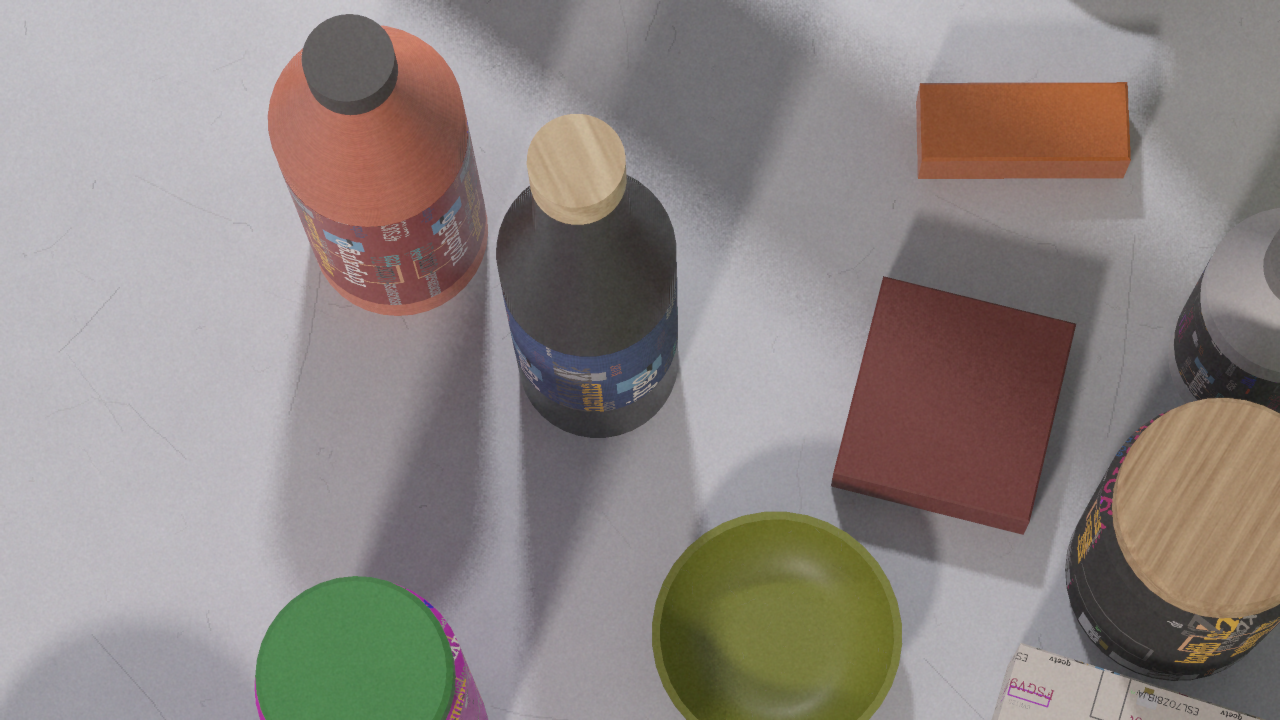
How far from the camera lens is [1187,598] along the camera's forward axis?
1.010 meters

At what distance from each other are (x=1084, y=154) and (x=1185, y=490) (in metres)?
0.184

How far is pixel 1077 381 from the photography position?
1.160 metres

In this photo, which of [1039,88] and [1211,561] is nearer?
[1211,561]

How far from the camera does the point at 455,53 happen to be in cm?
119.8

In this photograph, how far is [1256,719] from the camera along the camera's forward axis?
1077 mm

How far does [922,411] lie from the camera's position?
3.720ft

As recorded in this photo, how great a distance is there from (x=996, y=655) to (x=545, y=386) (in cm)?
19.3

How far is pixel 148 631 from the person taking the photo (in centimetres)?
114.1

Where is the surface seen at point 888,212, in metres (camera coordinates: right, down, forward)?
(0.094, -0.056, 1.178)

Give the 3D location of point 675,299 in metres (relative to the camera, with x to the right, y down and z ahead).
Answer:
(0.012, -0.021, 1.065)

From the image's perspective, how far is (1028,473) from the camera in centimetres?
112.7

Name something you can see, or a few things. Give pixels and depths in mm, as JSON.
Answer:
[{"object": "bottle", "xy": [380, 165], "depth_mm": 1033}, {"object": "block", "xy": [1023, 130], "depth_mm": 1162}]

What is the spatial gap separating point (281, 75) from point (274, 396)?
15.4 centimetres

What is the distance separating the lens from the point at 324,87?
3.275 feet

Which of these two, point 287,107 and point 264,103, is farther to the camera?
point 264,103

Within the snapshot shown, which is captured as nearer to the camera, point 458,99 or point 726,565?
point 458,99

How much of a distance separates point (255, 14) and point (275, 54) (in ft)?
0.061
